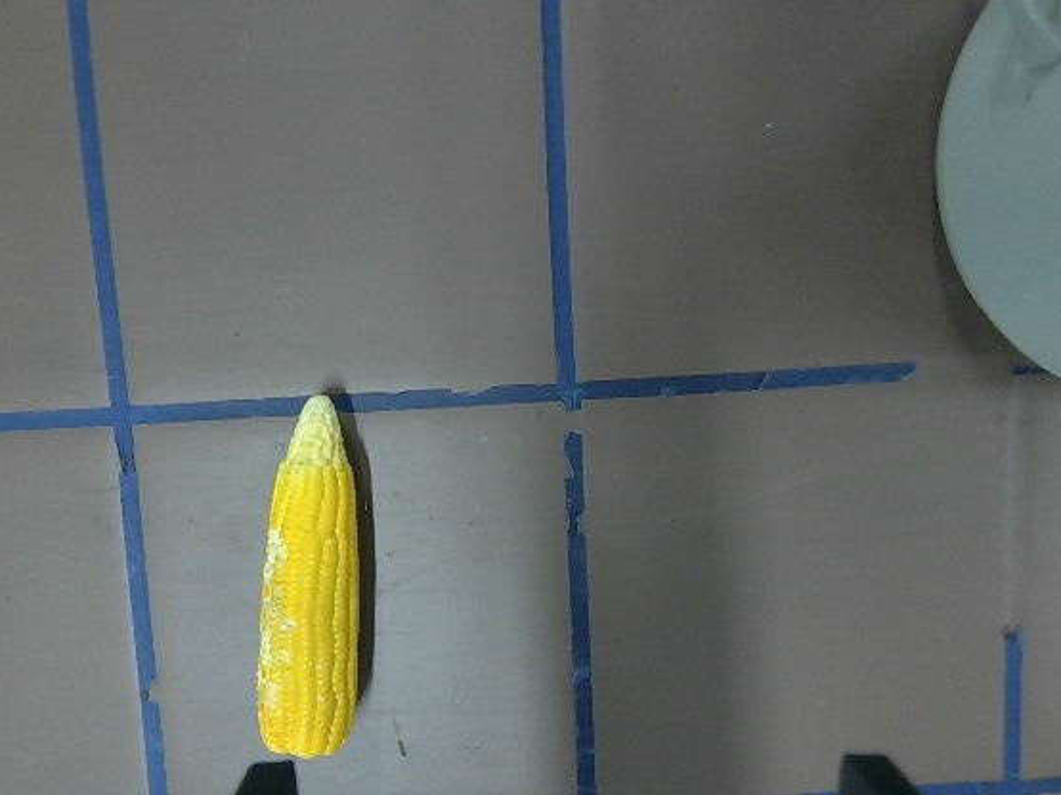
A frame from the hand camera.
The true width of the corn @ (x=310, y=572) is 1.8 inches.
